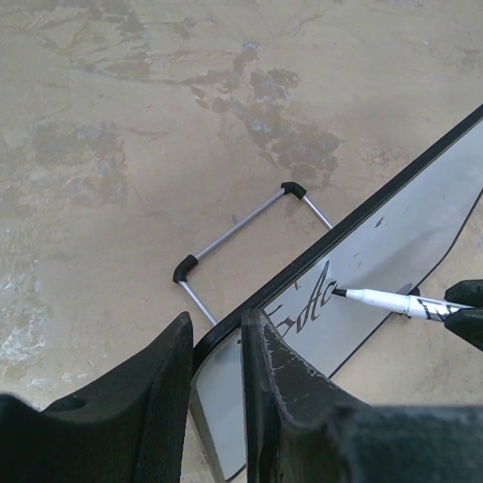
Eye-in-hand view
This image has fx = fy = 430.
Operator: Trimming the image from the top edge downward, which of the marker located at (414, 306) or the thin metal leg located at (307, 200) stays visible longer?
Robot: the marker
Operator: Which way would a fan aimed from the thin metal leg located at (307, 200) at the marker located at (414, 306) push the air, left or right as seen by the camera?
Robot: right
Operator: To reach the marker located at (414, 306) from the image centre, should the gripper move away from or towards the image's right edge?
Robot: towards
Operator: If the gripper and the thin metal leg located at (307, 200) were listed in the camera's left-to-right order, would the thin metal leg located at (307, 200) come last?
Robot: yes
